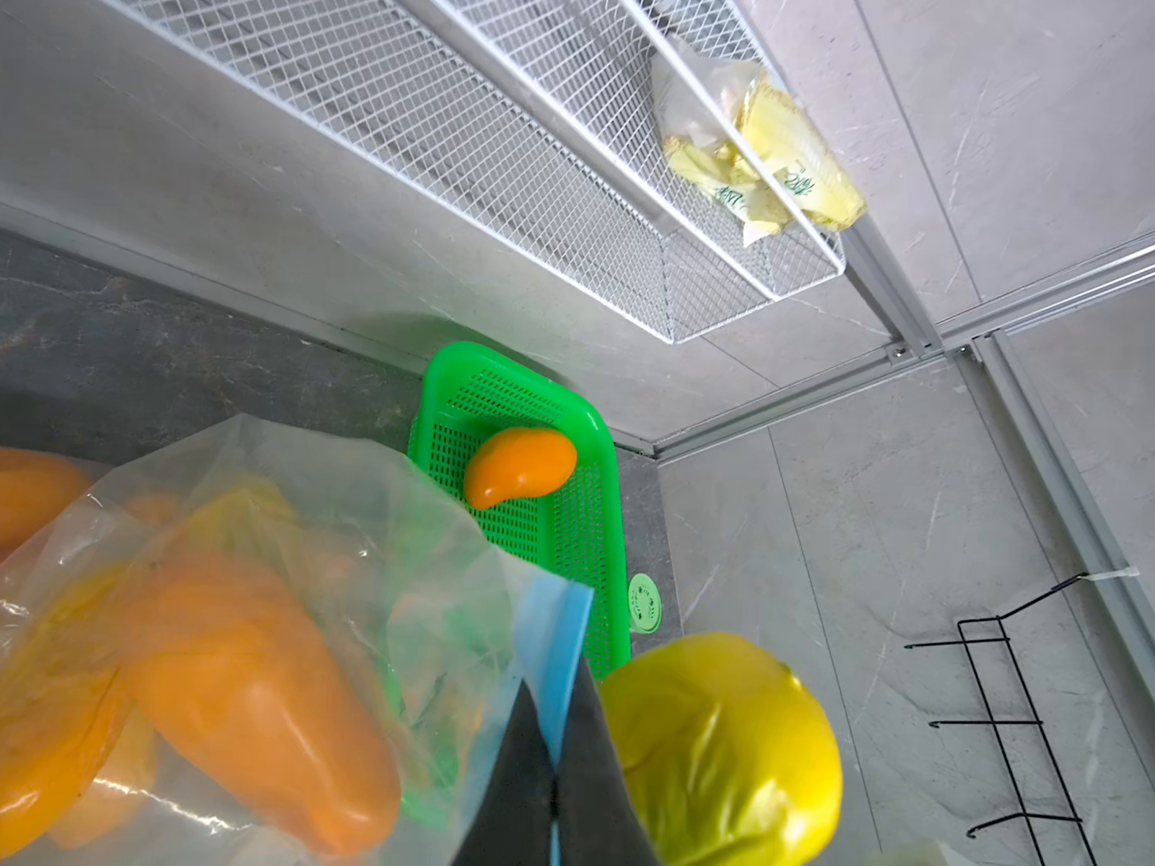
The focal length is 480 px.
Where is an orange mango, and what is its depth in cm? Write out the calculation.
Pixel: (525, 458)
Edges: (510, 429), (525, 497)
Size in the image = √((525 - 510)² + (497 - 429)²) = 70 px
Physical size ≈ 7.2 cm
Depth = focal length · physical size / size in the image = 480 · 7.2 / 70 = 49.4 cm
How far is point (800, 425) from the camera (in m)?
0.762
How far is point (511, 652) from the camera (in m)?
0.080
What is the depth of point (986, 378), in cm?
60.3
